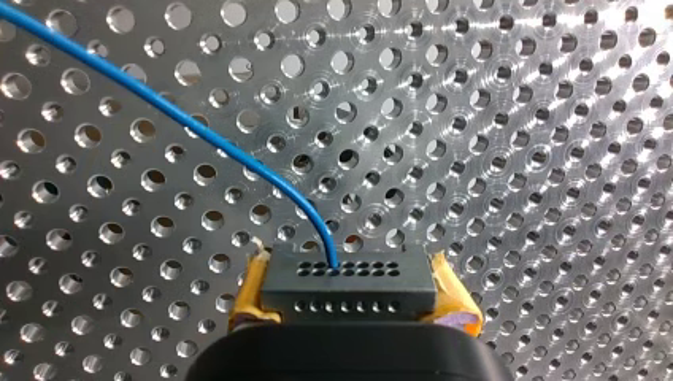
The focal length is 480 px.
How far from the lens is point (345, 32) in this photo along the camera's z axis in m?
0.19

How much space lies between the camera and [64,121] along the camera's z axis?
0.587 ft

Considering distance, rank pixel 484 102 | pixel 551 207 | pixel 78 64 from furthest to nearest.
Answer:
1. pixel 551 207
2. pixel 484 102
3. pixel 78 64

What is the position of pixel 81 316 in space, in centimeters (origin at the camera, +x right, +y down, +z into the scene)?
(-11.0, 4.8, 20.5)

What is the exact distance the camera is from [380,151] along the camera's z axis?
20.8 centimetres

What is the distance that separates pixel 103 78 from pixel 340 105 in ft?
0.30

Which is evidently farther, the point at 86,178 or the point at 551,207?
the point at 551,207

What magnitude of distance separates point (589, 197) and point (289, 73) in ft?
0.52

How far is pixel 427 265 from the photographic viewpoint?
12.0cm

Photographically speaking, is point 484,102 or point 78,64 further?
point 484,102

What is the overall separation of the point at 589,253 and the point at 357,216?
4.99 inches

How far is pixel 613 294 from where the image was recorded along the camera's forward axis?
0.854 feet

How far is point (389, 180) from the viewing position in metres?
0.21

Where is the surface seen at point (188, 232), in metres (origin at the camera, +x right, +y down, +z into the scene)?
(-0.064, 0.012, 0.202)

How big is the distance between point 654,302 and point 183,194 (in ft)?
0.85

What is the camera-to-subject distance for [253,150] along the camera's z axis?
19.6cm

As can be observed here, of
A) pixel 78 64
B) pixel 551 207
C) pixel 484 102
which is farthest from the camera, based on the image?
pixel 551 207

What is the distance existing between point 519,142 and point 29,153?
0.20 meters

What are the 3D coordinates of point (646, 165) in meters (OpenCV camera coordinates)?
(0.153, -0.019, 0.238)

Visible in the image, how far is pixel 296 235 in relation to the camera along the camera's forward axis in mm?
212

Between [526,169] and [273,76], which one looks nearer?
[273,76]

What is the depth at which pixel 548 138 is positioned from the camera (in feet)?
0.73

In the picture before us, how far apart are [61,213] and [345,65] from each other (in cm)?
12.7
